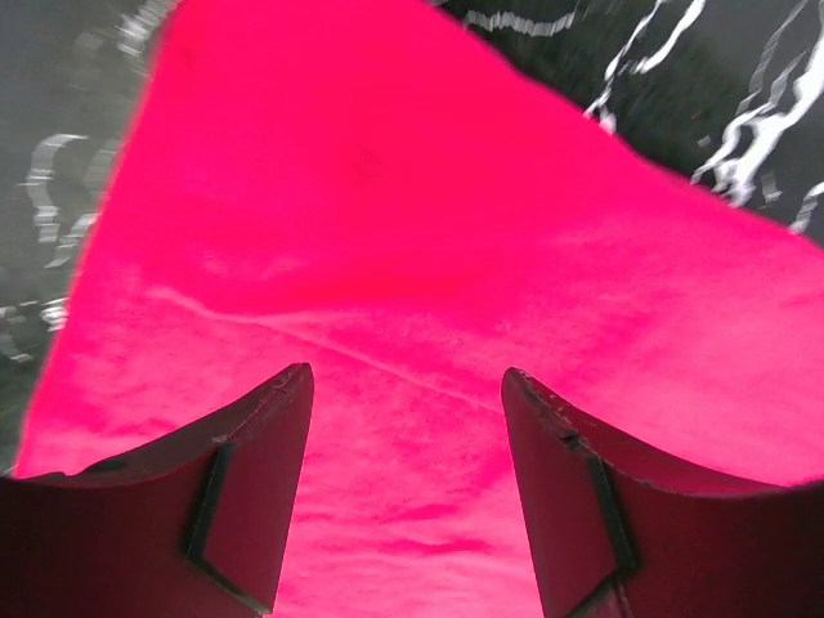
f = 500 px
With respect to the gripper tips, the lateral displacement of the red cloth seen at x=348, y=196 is 2 cm left.
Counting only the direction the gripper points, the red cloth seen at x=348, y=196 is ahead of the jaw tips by 6 cm.
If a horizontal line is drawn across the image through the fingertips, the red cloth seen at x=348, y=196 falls above it.
